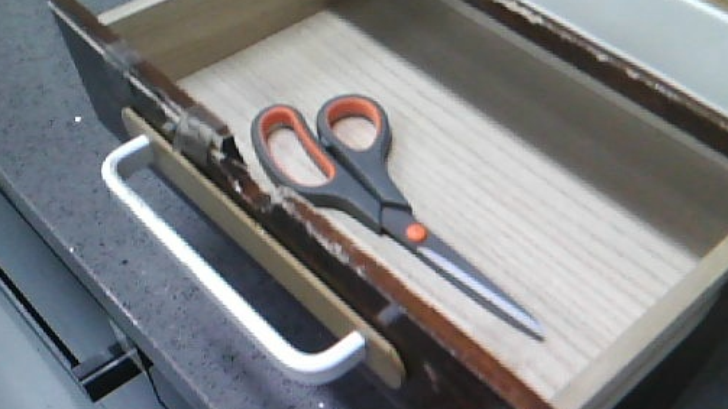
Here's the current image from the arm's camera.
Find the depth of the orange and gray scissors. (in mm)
365 millimetres

